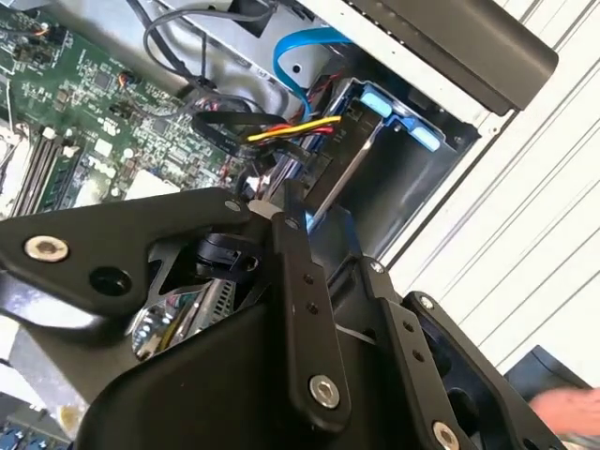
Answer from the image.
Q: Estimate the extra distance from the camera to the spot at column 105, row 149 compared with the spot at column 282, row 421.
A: Around 27.5 centimetres.
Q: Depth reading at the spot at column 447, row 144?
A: Around 19.9 centimetres.
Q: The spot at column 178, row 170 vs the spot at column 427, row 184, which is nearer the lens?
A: The spot at column 427, row 184.
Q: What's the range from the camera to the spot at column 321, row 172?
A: Around 20.6 centimetres.
